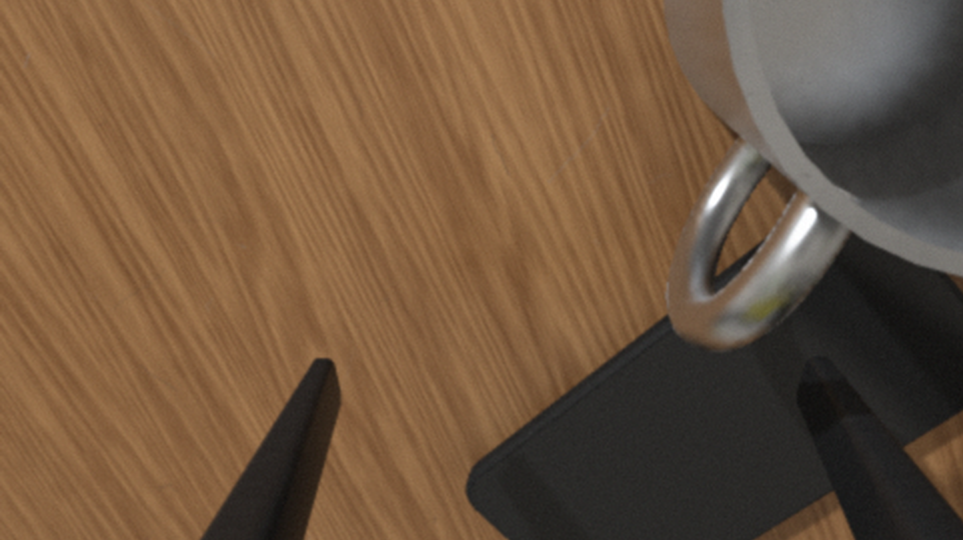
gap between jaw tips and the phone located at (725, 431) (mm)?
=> 62
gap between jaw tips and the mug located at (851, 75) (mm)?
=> 98
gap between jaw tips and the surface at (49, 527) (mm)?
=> 212
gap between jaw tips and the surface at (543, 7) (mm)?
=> 91
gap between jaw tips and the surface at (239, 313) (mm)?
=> 110
